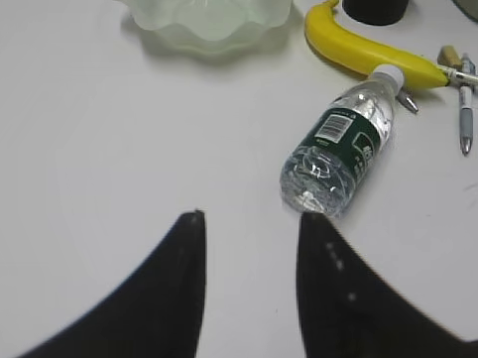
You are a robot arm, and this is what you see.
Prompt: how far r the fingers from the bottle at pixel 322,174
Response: Roughly 25.1 centimeters.

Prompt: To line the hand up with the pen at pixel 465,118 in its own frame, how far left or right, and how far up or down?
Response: 21.1 centimeters right, then 9.6 centimeters down.

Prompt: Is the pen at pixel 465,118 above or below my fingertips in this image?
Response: Above.

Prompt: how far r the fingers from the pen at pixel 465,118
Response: Roughly 41.3 centimeters.

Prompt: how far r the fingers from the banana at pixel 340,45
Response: Roughly 42.1 centimeters.

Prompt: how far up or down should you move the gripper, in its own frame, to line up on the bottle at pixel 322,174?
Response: 9.5 centimeters down.

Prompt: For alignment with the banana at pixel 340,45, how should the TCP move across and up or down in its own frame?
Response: 10.0 centimeters right, then 3.9 centimeters down.

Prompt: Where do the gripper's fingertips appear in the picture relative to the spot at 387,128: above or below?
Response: Below.

